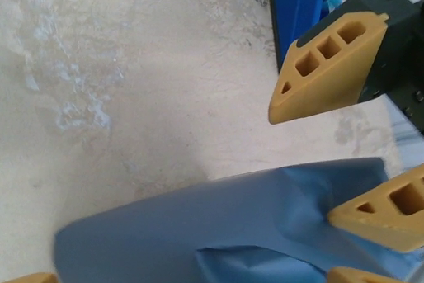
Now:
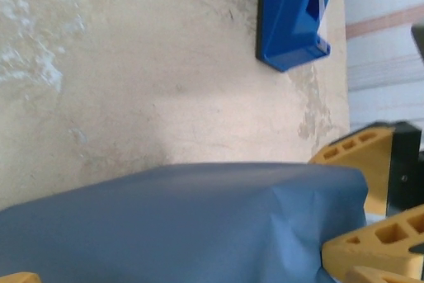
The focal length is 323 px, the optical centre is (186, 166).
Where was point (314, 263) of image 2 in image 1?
moved
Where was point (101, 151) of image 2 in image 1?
[149, 177]
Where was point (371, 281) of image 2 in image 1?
on the gripper
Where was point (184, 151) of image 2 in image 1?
[223, 170]
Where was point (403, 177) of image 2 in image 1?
moved
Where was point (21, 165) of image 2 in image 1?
[86, 196]
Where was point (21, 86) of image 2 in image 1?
[79, 131]
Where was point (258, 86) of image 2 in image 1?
hidden
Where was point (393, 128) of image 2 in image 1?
moved
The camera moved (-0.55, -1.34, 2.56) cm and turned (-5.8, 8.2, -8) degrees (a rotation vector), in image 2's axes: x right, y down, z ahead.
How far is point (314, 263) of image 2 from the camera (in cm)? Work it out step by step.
Match in image 1: it moved, so can't triangulate
Depth by eye ≈ 13.9 cm
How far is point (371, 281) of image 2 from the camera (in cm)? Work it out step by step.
Match in image 1: it moves with the camera, so can't triangulate
Depth by eye ≈ 8.0 cm
